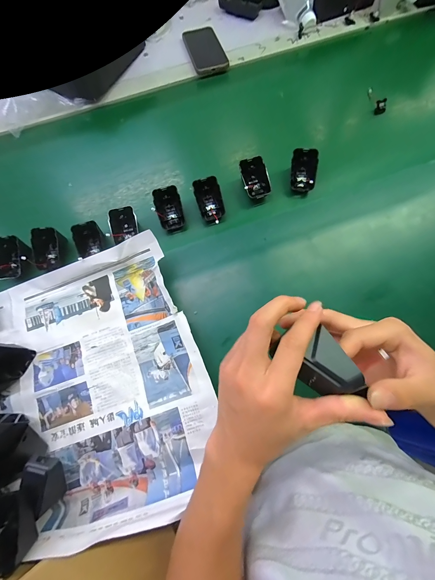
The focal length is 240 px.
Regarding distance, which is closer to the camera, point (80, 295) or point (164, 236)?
point (80, 295)

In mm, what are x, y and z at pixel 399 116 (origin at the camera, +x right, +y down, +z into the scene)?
(490, -467, 654)

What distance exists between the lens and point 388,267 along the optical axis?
1.284 feet

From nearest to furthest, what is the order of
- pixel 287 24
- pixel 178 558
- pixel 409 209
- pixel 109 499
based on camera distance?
pixel 178 558
pixel 109 499
pixel 409 209
pixel 287 24

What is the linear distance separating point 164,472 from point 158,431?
2.05 inches

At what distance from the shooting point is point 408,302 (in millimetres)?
377

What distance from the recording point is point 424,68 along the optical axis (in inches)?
25.83

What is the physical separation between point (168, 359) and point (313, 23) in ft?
2.597

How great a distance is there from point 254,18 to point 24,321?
0.857 meters

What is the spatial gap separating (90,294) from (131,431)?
0.695ft

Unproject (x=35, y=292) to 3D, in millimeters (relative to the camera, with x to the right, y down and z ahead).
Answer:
(-298, 4, 399)

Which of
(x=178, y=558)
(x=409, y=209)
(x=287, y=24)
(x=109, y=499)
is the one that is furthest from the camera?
(x=287, y=24)

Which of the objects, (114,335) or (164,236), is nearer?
(114,335)

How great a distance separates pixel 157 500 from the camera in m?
0.311

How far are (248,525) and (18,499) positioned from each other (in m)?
0.271

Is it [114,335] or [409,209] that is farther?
[409,209]

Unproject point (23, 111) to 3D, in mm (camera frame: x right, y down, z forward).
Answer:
(-403, -371, 505)

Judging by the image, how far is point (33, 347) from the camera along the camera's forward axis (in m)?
0.376

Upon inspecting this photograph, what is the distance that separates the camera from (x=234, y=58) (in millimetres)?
552

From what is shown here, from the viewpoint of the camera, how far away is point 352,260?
39.2cm

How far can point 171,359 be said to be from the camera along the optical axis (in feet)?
1.161

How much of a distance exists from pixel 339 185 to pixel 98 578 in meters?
1.133

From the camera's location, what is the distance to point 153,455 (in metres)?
0.328
